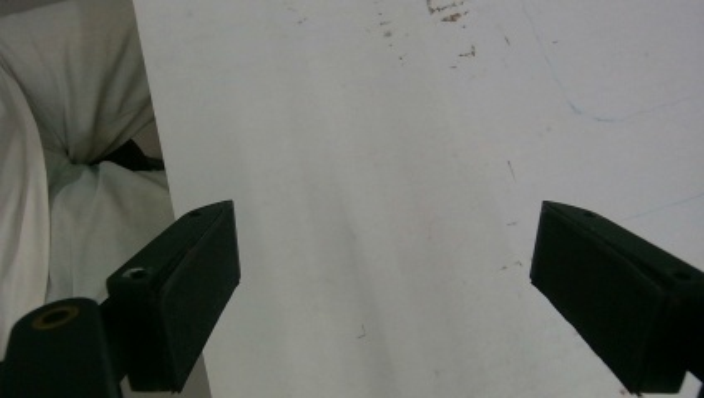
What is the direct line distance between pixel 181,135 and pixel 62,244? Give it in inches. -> 7.8 inches.
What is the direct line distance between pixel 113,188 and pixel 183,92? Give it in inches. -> 7.3 inches.
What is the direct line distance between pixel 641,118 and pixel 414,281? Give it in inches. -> 8.4 inches.
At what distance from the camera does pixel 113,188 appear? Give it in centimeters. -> 37.7 centimeters.
